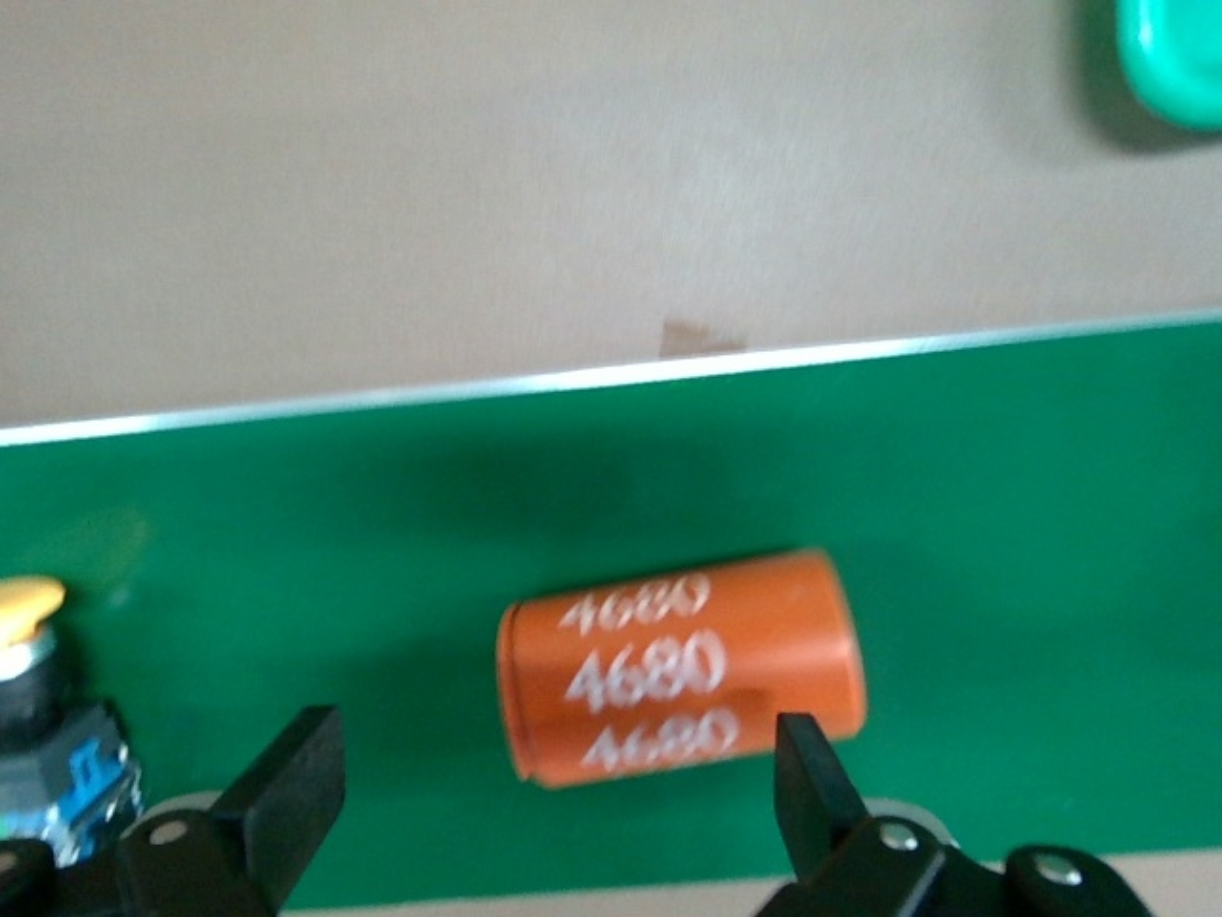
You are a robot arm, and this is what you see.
The estimated width of the orange cylinder at (659,673) is 45 millimetres.
Tip to tip, the orange cylinder at (659,673) measures about 84 millimetres.
The segment joining the yellow button at (31,600) and the green tray at (1012,501) has a length of 259 millimetres.
